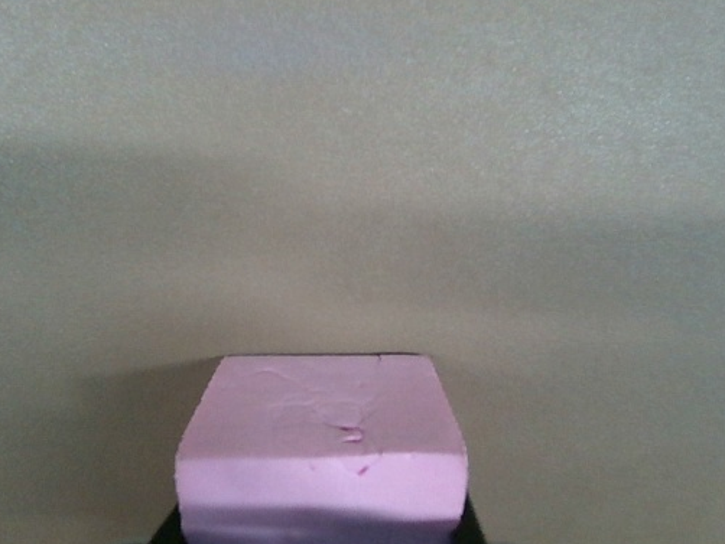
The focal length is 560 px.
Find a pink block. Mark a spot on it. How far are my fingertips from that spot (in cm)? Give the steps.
Where the fingertips would meet: at (329, 524), depth ≈ 16.4 cm
Pink block: at (322, 466), depth ≈ 12.0 cm
Forward = object depth - fingertip depth = 12.0 - 16.4 = -4.4 cm
Right of the fingertips ≈ 0.1 cm
Down from the fingertips ≈ -2.9 cm
Straight-line distance = √(forward² + right² + down²) = √((-4.4)² + 0.1² + (-2.9)²) = 5.3 cm
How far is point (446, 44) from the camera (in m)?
0.152
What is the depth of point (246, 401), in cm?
14.1
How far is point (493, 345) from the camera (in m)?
0.179
